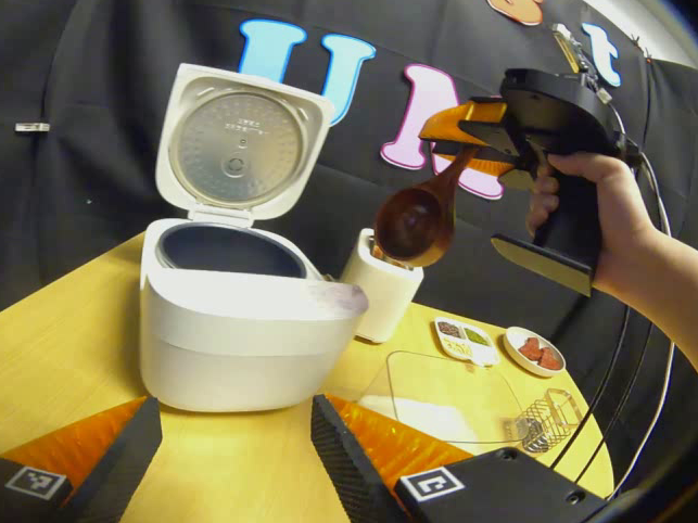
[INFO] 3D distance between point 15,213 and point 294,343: 877mm
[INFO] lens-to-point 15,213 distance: 585mm
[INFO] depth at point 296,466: 320mm
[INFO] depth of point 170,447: 274mm
